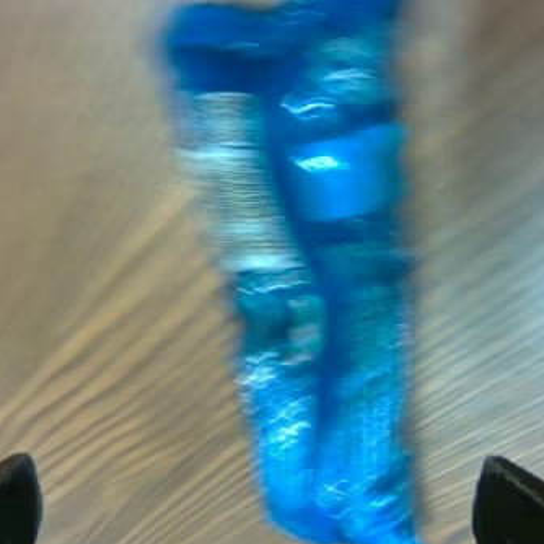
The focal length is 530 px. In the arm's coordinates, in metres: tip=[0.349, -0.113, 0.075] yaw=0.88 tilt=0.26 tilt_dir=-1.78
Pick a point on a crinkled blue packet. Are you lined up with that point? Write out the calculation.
Crinkled blue packet: at (289, 132)
Going straight down, the gripper lands at: (314, 275)
Offset right in the image ~ -0.009 m
Offset up in the image ~ 0.043 m
Image right, in the arm's axes = (cos(yaw), sin(yaw)) = (cos(0.88), sin(0.88)) = (0.637, 0.771)
Image up, in the arm's axes = (-sin(yaw), cos(yaw)) = (-0.771, 0.637)
Move = offset right * image right + offset up * image up = -0.009 * (0.637, 0.771) + 0.043 * (-0.771, 0.637) = (-0.039, 0.020) m
New position = tip + move = (0.349, -0.113) + (-0.039, 0.020) = (0.310, -0.093) m
Length of the move = sqrt((-0.039)**2 + 0.020**2) = 0.044 m
Lined up (within 0.02 m)? 0.044 >= 0.02, so no
